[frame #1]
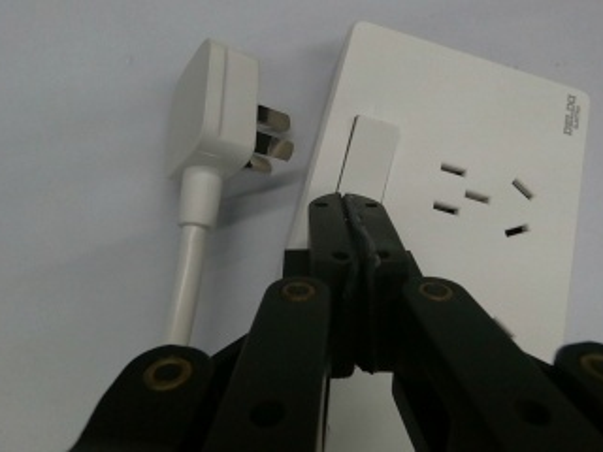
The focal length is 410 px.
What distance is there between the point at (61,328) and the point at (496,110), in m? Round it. 0.16 m
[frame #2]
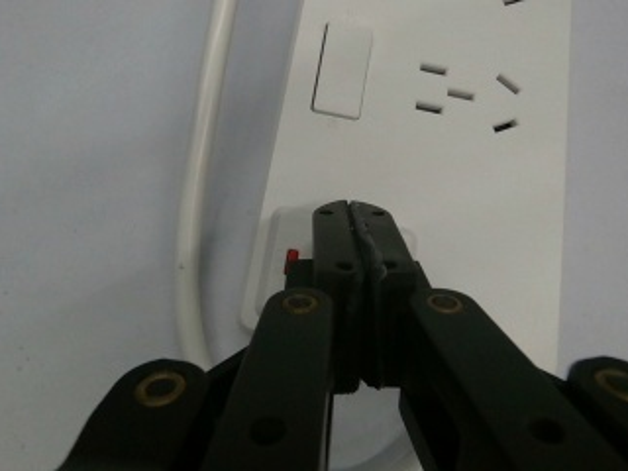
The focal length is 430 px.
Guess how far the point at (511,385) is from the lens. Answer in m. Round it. 0.06 m
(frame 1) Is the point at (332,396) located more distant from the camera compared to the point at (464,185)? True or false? false
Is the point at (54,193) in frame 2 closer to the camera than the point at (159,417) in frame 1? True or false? false
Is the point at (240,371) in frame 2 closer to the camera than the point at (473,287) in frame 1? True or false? true
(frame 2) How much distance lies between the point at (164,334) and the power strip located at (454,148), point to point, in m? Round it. 0.10 m
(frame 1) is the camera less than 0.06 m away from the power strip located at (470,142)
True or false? false
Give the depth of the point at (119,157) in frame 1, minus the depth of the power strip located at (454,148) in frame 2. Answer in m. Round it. 0.02 m
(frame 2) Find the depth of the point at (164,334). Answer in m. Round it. 0.13 m
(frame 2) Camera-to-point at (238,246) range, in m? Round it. 0.14 m
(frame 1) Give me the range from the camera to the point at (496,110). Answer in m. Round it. 0.13 m
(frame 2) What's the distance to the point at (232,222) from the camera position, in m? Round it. 0.14 m
